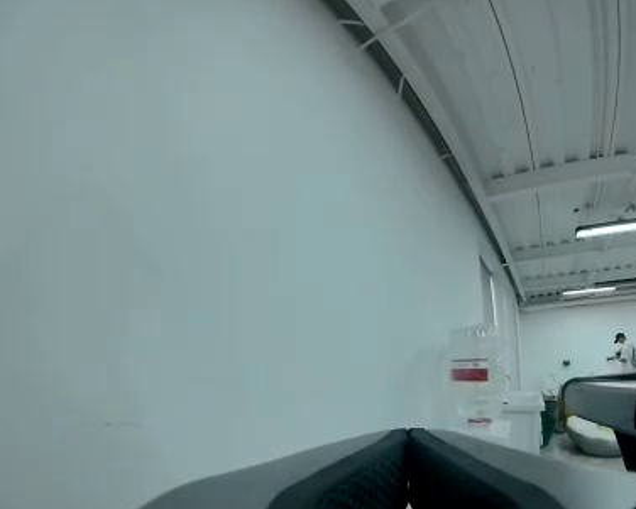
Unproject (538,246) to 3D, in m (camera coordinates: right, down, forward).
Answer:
(3.660, -0.318, 3.325)

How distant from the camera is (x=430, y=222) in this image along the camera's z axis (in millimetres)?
1577

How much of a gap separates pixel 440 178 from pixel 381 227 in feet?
4.045

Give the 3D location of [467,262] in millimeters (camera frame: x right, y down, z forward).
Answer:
(1330, 37, 2052)

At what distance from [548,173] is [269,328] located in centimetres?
285.7

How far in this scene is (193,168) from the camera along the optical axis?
0.613 metres

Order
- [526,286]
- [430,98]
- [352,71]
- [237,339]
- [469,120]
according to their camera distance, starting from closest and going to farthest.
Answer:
[237,339], [352,71], [430,98], [469,120], [526,286]

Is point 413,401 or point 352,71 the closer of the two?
point 413,401

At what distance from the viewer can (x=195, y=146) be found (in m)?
0.625

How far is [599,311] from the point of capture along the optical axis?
11.579 ft

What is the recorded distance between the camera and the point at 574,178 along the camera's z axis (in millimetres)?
1672

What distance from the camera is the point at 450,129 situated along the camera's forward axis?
1721mm

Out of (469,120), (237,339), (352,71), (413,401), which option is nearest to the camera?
(237,339)

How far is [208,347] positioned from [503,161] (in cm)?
277.0

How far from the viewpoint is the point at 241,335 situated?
0.587m

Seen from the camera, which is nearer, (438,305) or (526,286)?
(438,305)

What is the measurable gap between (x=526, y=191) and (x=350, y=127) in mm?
2149

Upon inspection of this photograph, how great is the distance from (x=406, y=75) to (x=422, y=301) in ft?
4.608

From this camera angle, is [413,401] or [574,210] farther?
[574,210]

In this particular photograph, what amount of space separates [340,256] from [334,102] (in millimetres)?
685

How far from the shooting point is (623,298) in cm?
319.4

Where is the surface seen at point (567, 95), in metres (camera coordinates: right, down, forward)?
(1.704, -1.359, 1.237)

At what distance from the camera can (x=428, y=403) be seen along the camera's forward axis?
3.491 feet
